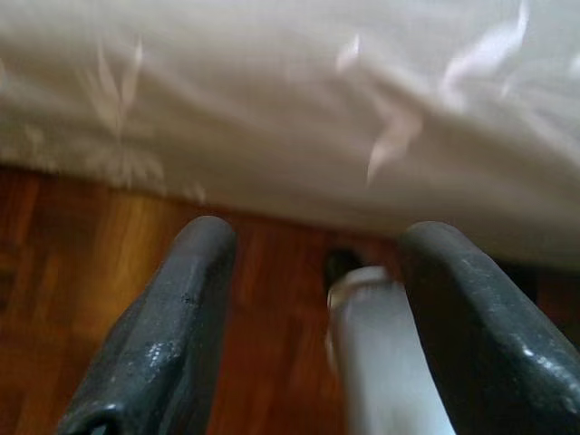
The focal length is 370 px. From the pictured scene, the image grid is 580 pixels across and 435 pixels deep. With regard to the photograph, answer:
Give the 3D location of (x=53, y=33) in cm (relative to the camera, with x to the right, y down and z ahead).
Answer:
(-16.7, -12.9, 25.0)

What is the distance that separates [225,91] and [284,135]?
0.160 feet

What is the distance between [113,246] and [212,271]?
0.708 m

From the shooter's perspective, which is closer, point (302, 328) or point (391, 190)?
point (391, 190)

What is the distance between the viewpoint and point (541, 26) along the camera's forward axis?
22.8 cm

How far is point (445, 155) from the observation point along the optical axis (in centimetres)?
24.0

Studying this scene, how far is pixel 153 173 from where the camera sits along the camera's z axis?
0.311 metres

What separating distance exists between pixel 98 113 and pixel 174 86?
0.215ft

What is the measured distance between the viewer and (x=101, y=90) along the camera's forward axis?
256 mm

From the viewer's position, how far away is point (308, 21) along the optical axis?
237mm

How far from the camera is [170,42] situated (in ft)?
0.801

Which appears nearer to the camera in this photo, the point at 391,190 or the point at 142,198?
the point at 391,190

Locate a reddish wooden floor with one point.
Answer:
(91, 254)

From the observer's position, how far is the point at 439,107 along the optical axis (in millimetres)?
233

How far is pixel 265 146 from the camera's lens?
25.7 centimetres

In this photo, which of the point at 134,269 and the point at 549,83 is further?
the point at 134,269

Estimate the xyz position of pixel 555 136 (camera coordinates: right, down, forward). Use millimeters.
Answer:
(163, -52, 226)

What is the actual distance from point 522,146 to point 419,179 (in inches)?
2.57
